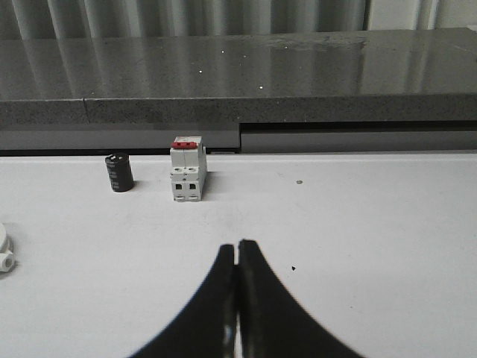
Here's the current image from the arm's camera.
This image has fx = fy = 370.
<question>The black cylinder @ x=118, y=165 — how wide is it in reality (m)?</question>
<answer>0.028 meters</answer>
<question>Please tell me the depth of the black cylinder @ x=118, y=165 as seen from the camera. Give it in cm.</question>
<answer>48.1 centimeters</answer>
